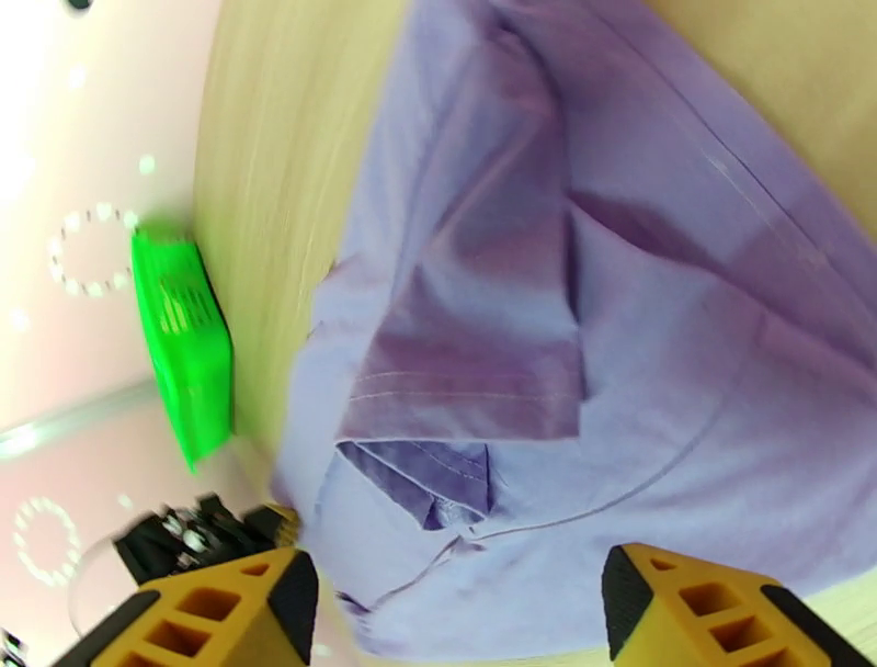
Seen from the wrist camera, the purple cloth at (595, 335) is offset from the fingertips by 43 mm to the right.
Aiming the end effector at the purple cloth requires, in the camera image, a move up.
The gripper's remaining advance to be level with the purple cloth is 71 mm.
